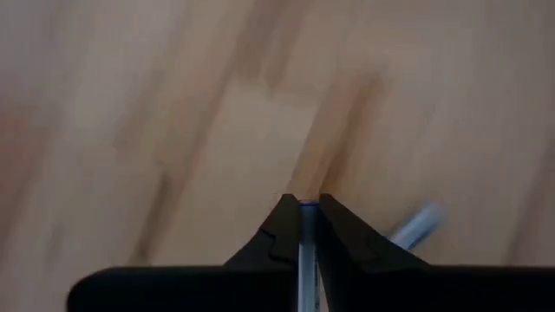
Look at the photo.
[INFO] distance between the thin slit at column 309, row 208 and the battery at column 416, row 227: 4.8 cm
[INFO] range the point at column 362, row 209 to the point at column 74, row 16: 15.7 cm
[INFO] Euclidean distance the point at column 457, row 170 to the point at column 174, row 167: 11.9 cm
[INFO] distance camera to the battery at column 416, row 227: 11.4 cm
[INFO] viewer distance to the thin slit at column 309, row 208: 10.1 cm
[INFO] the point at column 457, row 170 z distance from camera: 11.4 cm
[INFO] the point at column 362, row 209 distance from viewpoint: 11.6 cm
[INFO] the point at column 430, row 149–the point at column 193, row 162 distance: 10.0 cm
